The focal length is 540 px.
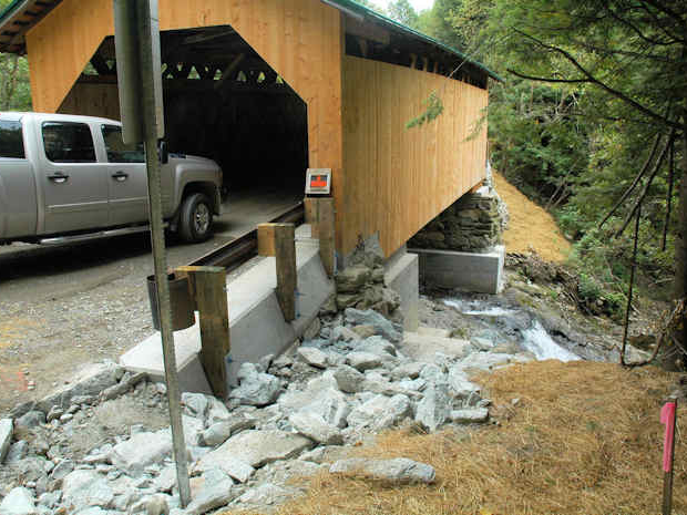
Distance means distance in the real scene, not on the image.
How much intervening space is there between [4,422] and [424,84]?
27.9 feet

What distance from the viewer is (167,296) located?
2.95 metres

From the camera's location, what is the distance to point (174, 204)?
7.97 metres

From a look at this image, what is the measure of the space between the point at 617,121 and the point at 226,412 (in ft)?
15.0

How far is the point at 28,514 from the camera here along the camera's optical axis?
2794 millimetres

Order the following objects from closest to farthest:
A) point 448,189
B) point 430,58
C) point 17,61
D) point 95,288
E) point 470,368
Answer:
point 470,368 < point 95,288 < point 430,58 < point 448,189 < point 17,61

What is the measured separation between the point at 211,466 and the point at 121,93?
2.17 meters

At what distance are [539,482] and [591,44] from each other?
3.69 m

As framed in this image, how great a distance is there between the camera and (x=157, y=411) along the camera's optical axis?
391cm

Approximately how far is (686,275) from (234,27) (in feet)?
19.8

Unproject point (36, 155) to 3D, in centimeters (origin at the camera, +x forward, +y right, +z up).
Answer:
(624, -353, 117)

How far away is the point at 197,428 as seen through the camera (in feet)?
12.5

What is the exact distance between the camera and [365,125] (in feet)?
24.4

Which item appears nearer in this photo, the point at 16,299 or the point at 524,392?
the point at 524,392

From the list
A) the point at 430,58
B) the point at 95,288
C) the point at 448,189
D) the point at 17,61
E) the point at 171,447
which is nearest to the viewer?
the point at 171,447

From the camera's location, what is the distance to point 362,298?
7.34m

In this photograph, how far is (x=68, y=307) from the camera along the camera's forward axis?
5601 millimetres

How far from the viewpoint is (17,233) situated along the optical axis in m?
6.20

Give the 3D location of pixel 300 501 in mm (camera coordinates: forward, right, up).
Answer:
(2760, -218, -1249)

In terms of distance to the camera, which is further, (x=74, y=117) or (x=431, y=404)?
(x=74, y=117)

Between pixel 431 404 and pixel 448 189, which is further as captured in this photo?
pixel 448 189

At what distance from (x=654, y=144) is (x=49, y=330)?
5.82m

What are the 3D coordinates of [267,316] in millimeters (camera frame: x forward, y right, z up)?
(5414, -760, -589)
